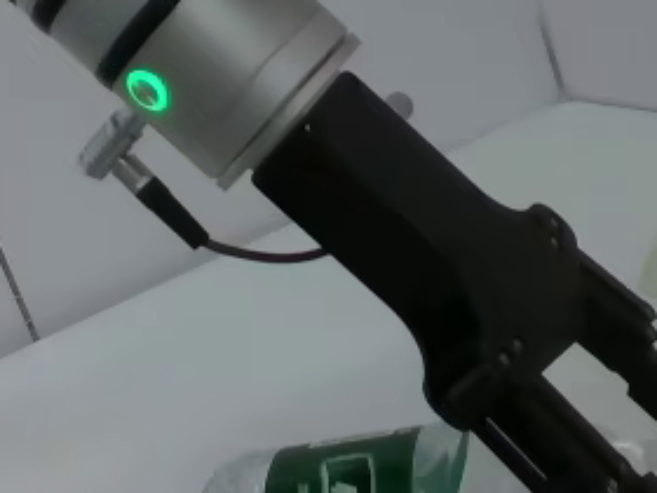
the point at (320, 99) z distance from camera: 15 inches.
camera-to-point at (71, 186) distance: 36 inches.
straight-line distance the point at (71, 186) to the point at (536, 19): 14 inches.
